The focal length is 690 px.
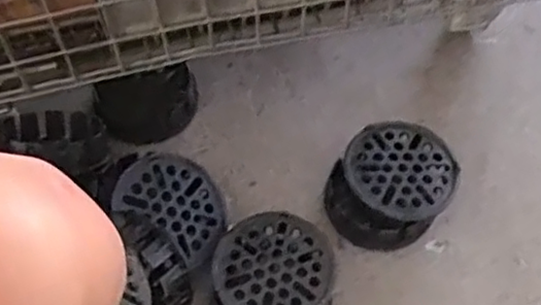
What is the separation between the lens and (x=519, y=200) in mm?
844

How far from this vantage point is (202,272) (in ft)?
2.51

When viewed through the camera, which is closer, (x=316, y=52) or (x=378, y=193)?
(x=378, y=193)

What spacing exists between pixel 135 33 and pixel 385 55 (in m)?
0.38

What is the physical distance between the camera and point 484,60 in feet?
3.08

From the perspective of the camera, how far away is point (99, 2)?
2.155 ft

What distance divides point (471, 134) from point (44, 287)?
2.347ft

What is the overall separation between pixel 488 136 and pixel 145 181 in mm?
444

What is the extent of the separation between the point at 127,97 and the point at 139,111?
0.097ft

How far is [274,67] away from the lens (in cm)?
93.9

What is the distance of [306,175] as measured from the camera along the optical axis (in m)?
0.87

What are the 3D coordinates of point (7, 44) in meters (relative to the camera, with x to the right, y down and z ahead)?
(-0.275, -0.112, 0.732)

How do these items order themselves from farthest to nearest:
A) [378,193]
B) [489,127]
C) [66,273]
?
[489,127] → [378,193] → [66,273]

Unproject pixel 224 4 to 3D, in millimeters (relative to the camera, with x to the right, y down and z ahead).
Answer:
(-46, -146, 694)

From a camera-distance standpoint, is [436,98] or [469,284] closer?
[469,284]

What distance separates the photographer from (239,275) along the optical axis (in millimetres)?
747

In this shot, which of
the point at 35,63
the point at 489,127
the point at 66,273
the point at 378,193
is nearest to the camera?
the point at 66,273

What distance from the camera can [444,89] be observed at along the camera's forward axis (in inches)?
36.28

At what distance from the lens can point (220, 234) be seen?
79.3 cm

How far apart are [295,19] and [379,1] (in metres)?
0.10

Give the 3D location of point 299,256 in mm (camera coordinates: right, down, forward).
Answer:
(32, 115, 759)

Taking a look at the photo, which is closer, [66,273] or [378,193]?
[66,273]

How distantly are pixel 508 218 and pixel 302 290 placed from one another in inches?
10.97
